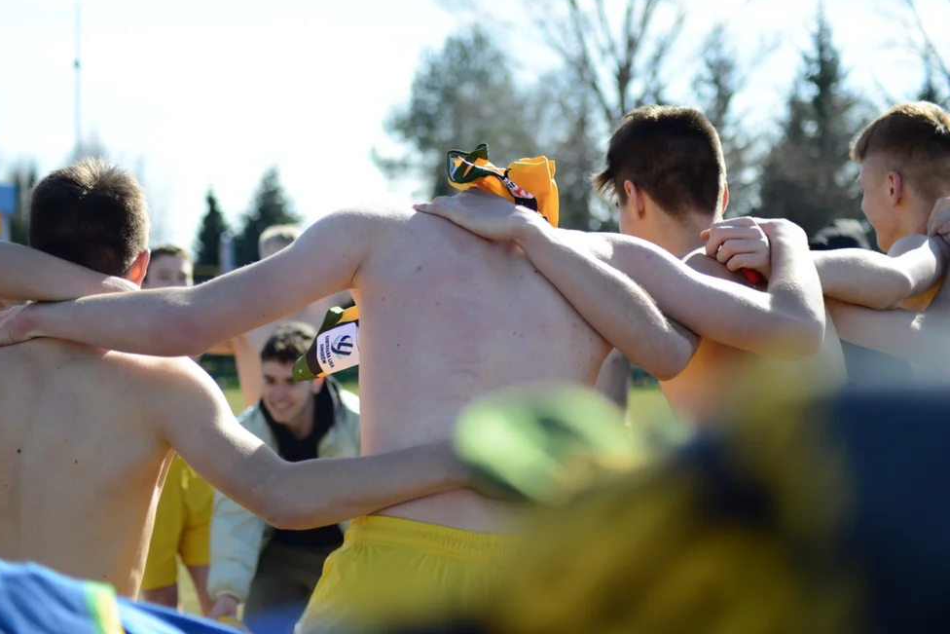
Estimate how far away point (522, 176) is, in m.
2.943
